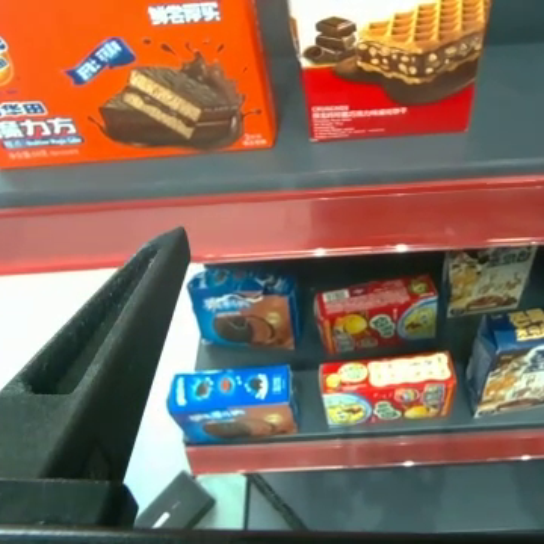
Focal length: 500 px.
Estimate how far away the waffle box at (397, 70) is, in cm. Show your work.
Physical size ≈ 9.0 cm
Opposite edges: (302, 70), (476, 70)
Size in the image = 476 - 302 = 174 px
Distance = focal length × physical size / size in the image = 500 × 9.0 / 174 = 25.9 cm
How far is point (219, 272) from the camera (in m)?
0.597
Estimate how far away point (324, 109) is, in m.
0.266
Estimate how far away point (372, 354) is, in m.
0.634
